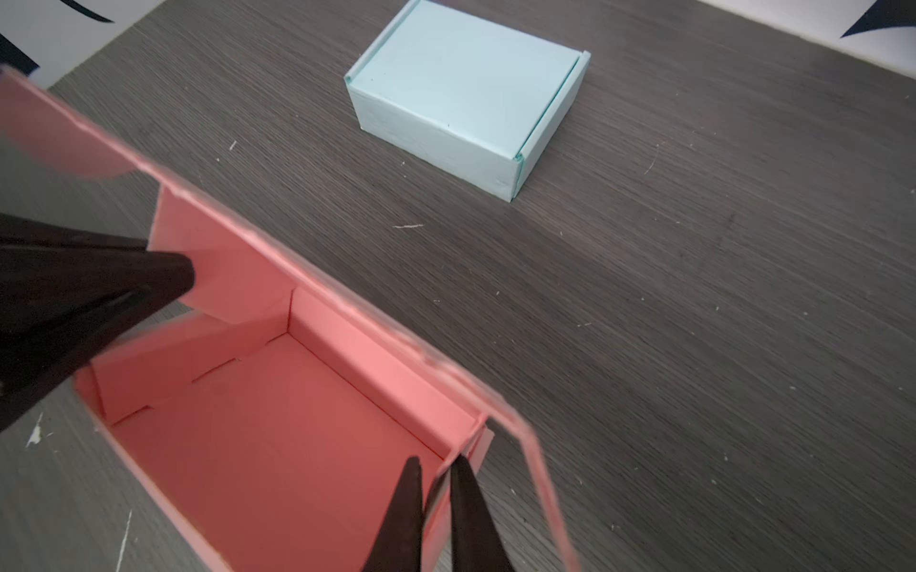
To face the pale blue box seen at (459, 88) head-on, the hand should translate 1.9 centimetres to the right and 10.5 centimetres up.
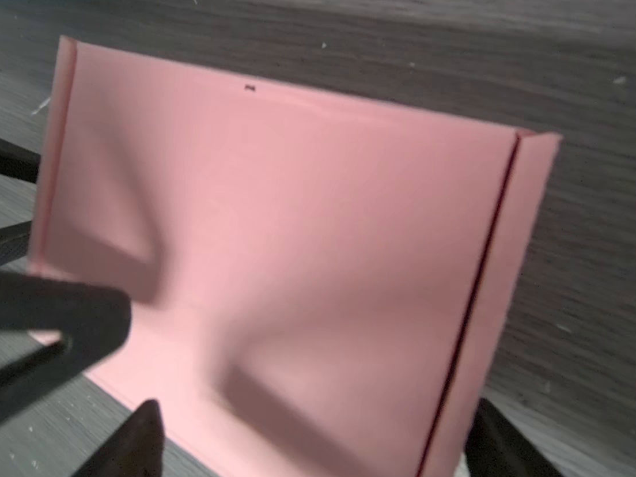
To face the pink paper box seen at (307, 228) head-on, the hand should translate 0.1 centimetres to the left and 3.9 centimetres up.
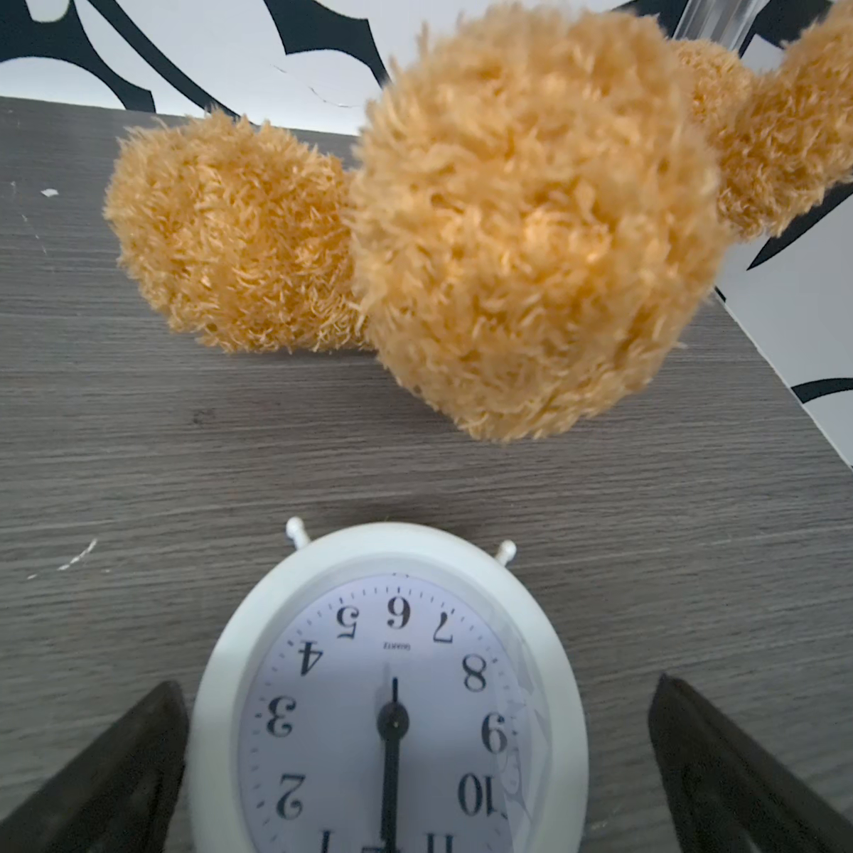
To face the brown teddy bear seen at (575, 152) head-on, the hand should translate 2.2 centimetres to the right and 9.0 centimetres up.
